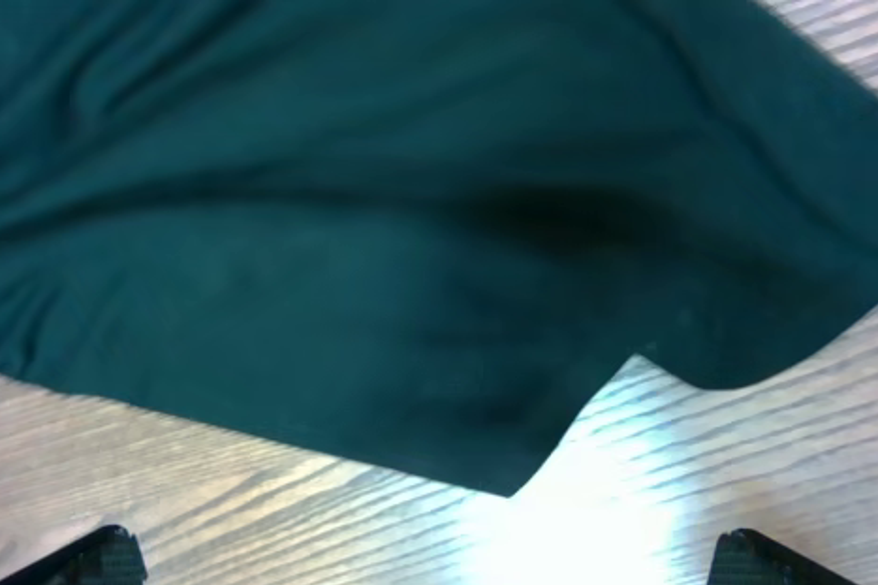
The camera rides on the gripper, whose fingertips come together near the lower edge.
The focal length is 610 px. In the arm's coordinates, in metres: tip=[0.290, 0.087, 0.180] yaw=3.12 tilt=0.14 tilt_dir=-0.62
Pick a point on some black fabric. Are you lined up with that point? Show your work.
Black fabric: at (324, 224)
Going straight down, the gripper lands at: (476, 275)
Gap right in the image: about -0.066 m
Gap up in the image: about 0.021 m
Image right, in the arm's axes = (cos(yaw), sin(yaw)) = (cos(3.12), sin(3.12)) = (-1.000, 0.022)
Image up, in the arm's axes = (-sin(yaw), cos(yaw)) = (-0.022, -1.000)
Move = gap right * image right + gap up * image up = -0.066 * (-1.000, 0.022) + 0.021 * (-0.022, -1.000) = (0.066, -0.022) m
New position = tip + move = (0.290, 0.087) + (0.066, -0.022) = (0.356, 0.065) m
Length of the move = sqrt(0.066^2 + (-0.022)^2) = 0.070 m
Lined up (within 0.02 m)? 0.070 >= 0.02, so no
